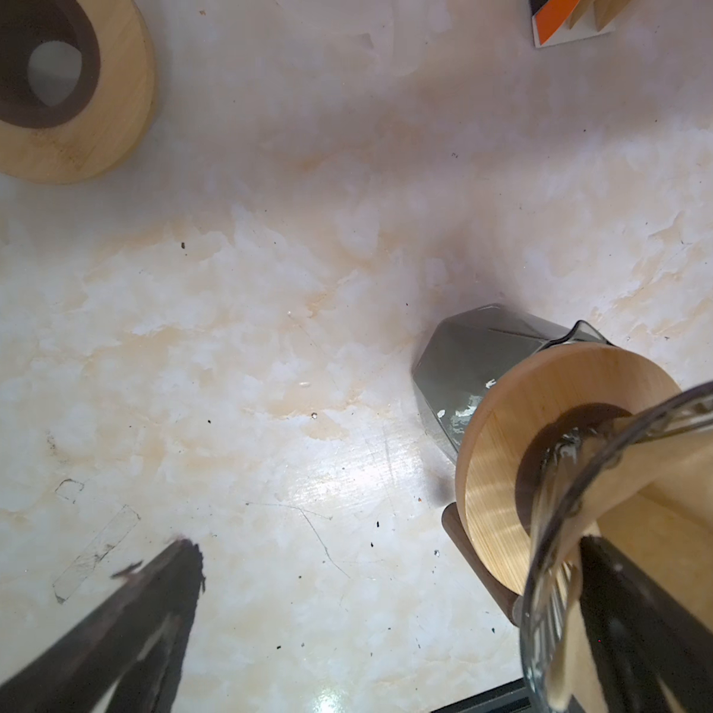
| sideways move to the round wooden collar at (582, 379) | 75 mm to the right |
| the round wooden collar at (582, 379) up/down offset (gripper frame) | 8 mm up |
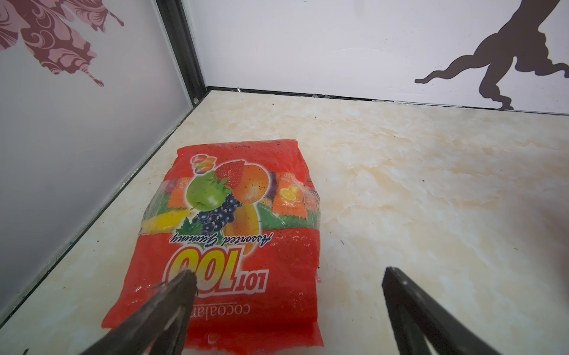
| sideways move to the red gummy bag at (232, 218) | 44 mm to the left |
